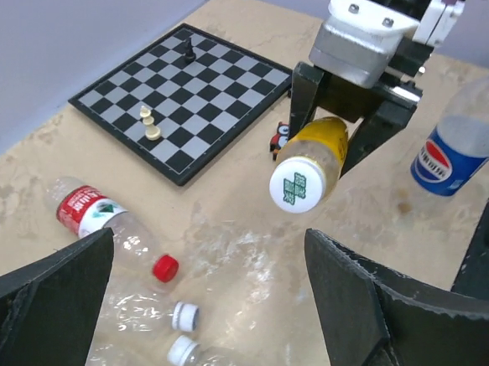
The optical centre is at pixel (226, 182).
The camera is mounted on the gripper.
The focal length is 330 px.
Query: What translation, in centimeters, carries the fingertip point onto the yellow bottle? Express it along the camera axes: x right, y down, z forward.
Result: (5.6, -3.7, 3.5)
